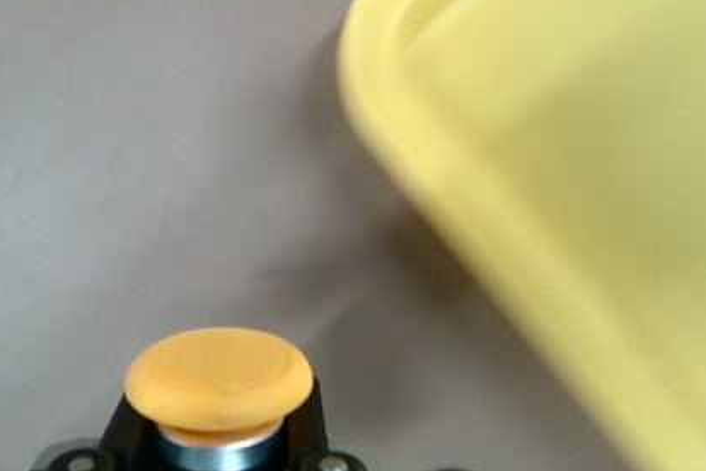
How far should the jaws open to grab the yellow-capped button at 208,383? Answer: 3.9 cm
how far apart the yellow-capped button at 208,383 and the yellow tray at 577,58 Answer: 16.3 cm
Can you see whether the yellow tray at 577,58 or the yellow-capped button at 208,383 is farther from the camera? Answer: The yellow tray
